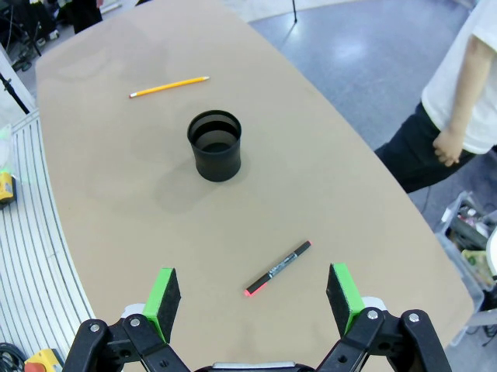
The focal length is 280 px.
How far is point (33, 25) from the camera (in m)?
1.842
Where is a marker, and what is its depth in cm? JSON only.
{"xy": [261, 282], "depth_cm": 42.0}
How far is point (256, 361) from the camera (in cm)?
37.9
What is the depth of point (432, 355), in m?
0.064
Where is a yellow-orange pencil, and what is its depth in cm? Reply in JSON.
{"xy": [203, 77], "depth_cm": 58.3}
